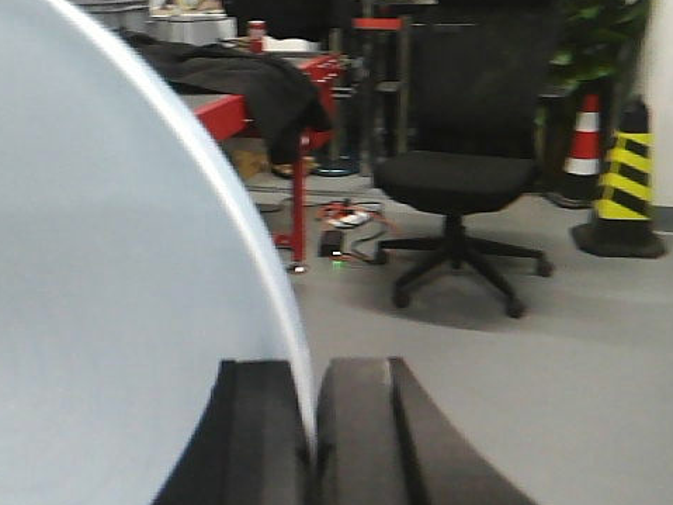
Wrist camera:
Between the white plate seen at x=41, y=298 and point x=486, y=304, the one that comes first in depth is the white plate seen at x=41, y=298.
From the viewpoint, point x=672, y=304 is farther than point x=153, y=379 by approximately 2.29 m.
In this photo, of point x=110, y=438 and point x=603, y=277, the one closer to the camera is point x=110, y=438.
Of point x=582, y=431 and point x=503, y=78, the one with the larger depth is point x=503, y=78.
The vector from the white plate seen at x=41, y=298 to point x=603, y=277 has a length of 2.67 m.
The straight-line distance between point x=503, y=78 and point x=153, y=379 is 2.26 m.
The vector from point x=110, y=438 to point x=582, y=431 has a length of 1.85 m.
